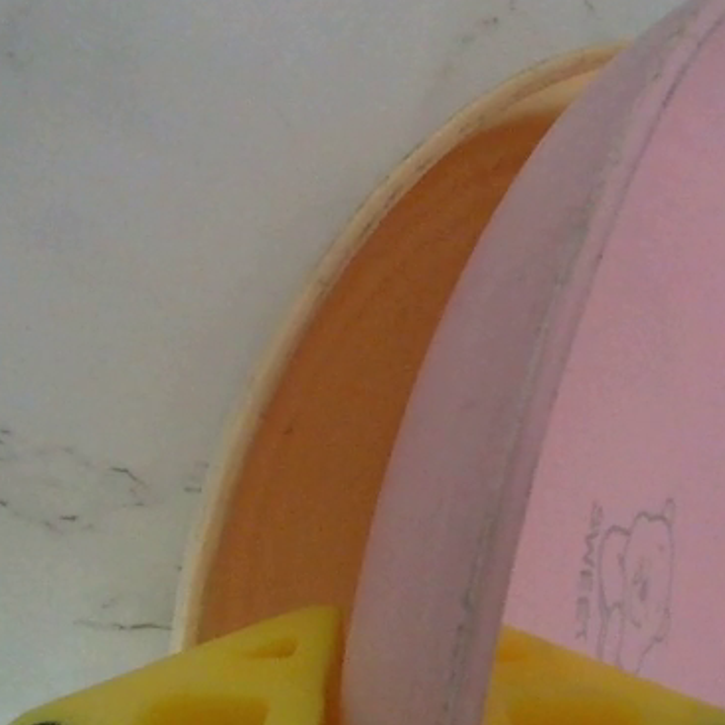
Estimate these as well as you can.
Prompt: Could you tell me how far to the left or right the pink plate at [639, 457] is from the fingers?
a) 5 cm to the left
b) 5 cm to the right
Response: b

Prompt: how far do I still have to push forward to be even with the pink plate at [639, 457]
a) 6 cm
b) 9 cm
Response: a

